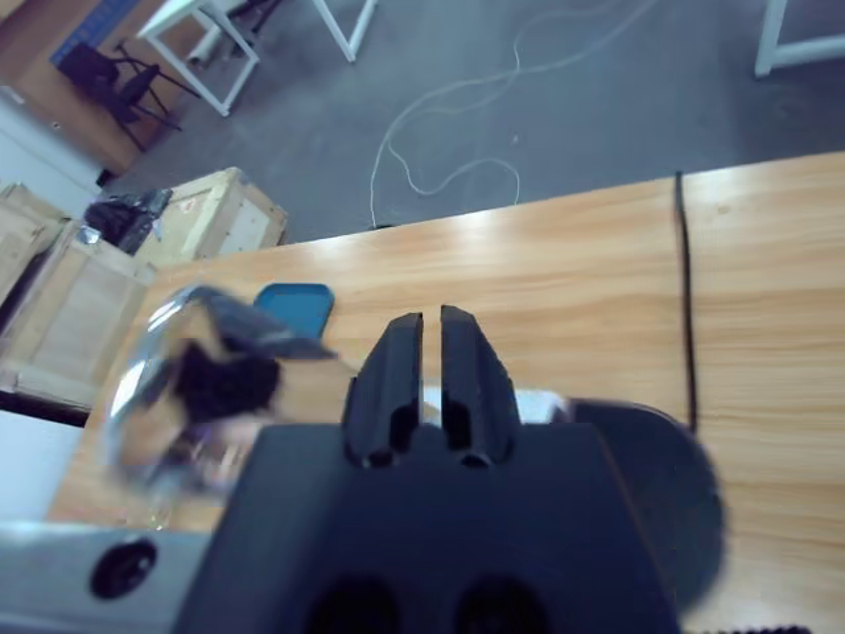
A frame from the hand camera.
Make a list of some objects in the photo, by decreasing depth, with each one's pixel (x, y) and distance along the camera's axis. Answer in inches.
- black folding chair: [95, 74]; 129.7 in
- white table: [350, 46]; 105.1 in
- wooden crate: [221, 213]; 50.7 in
- white table: [771, 54]; 47.9 in
- wooden crate: [23, 237]; 38.3 in
- wooden crate: [61, 340]; 37.1 in
- white table: [34, 453]; 28.0 in
- black cable: [685, 258]; 15.8 in
- dark gray oval object: [671, 482]; 7.6 in

